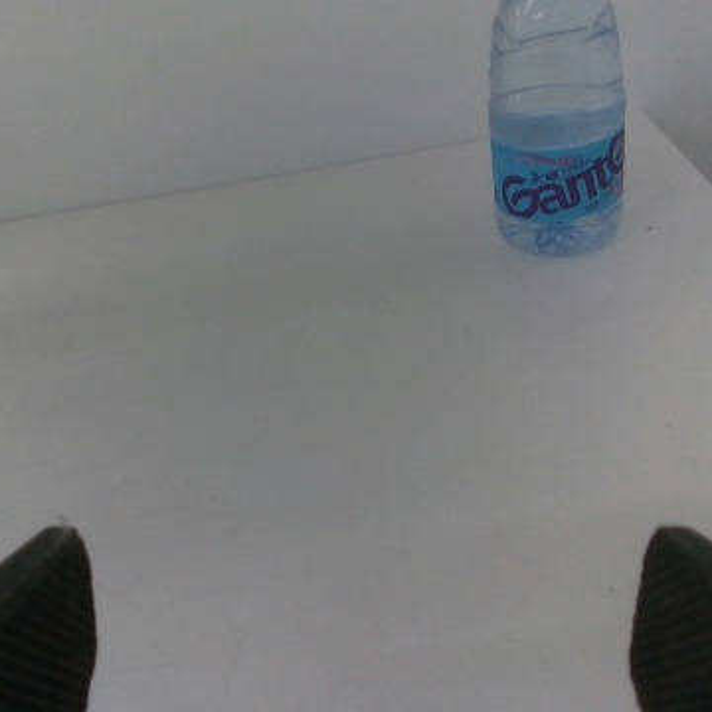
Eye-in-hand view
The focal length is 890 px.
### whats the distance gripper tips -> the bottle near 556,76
approx. 35.3 centimeters

